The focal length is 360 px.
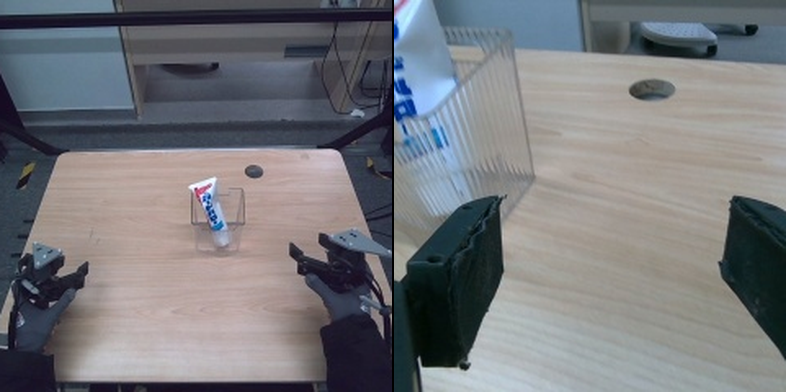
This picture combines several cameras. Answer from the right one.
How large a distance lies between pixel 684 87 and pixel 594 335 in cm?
29.0

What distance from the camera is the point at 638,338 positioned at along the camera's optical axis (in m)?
0.190

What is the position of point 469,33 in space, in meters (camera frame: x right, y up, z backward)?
(-0.079, 0.107, -0.232)

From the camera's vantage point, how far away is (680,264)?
8.76 inches

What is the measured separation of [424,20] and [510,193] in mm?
123

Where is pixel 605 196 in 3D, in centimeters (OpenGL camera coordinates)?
(1.2, -0.1, -27.2)

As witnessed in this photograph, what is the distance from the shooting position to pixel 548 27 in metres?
1.385

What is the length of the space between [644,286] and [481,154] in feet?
0.421

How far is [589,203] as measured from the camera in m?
0.268

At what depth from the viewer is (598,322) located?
19.9 cm

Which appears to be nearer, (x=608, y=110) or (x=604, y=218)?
(x=604, y=218)

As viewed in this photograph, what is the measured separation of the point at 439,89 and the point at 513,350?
0.157 m

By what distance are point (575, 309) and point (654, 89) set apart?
274 millimetres

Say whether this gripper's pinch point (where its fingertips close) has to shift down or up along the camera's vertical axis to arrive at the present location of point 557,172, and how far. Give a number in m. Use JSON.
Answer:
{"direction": "up", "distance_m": 0.026}

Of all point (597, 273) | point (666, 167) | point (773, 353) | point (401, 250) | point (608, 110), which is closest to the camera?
point (773, 353)

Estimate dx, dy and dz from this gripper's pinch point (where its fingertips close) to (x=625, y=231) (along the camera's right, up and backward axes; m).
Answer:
(0.018, -0.018, -0.133)

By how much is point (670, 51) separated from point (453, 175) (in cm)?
186.5

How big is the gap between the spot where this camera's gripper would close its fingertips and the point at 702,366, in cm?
11.3

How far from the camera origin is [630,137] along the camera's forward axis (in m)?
0.325

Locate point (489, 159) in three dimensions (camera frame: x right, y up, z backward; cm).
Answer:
(-6.5, 2.4, -22.8)

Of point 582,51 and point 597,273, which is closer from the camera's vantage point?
point 597,273

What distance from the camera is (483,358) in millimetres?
190

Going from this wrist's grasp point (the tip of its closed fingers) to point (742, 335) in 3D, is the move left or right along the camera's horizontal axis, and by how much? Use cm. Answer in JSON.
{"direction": "right", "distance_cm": 7.3}

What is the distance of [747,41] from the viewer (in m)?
1.822

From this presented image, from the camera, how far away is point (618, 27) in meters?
1.754

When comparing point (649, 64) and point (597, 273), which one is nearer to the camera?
point (597, 273)

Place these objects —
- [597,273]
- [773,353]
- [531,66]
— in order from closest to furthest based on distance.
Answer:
[773,353] < [597,273] < [531,66]
